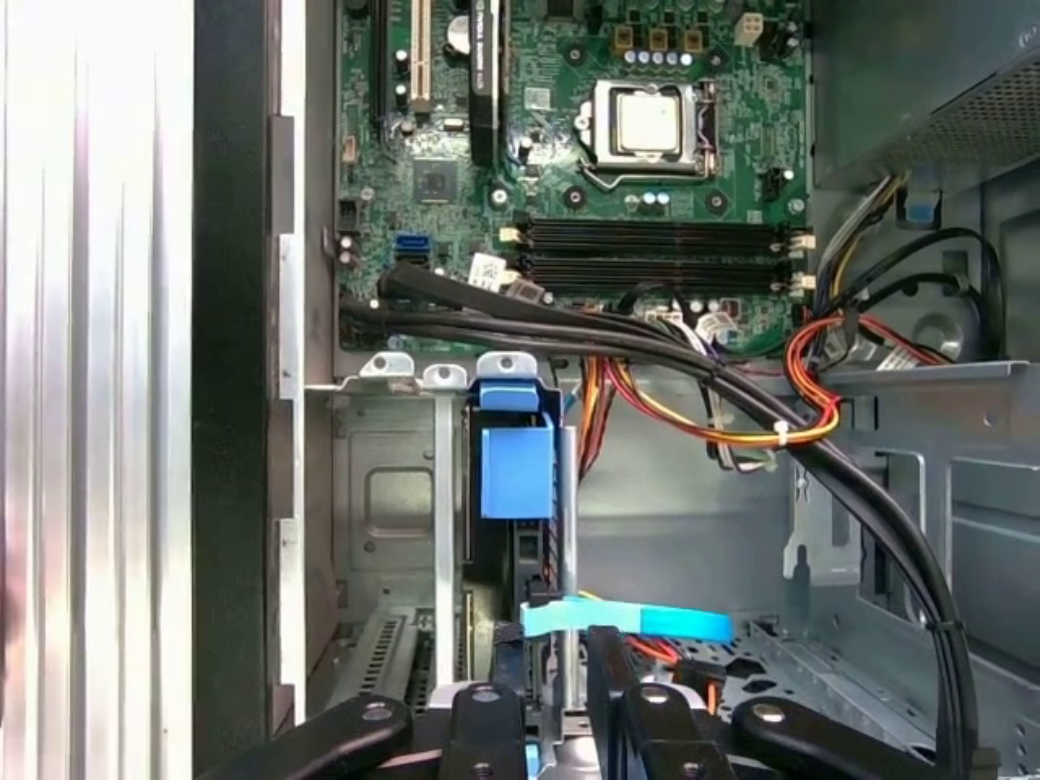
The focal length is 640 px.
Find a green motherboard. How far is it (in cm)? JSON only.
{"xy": [410, 177], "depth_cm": 32.3}
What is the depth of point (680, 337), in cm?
29.7
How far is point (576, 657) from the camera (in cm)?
19.8
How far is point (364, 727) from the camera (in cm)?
9.8
